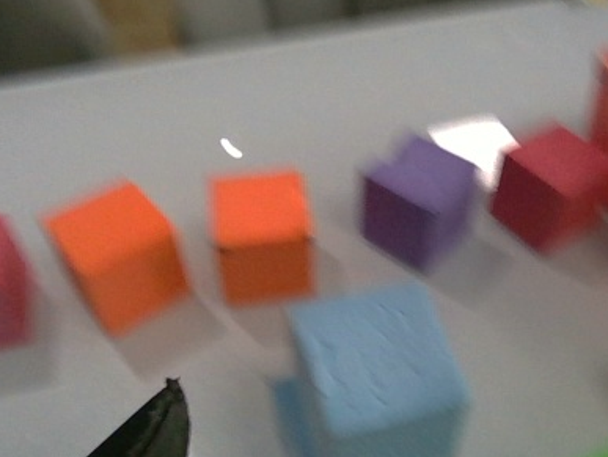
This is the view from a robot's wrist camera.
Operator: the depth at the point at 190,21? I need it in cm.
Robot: 71.3cm, roughly.
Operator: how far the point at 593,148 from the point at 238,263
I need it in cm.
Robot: roughly 25.6cm
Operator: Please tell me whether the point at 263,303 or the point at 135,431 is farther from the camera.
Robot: My answer is the point at 263,303.
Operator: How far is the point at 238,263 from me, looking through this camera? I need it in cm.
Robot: Around 37.5cm.
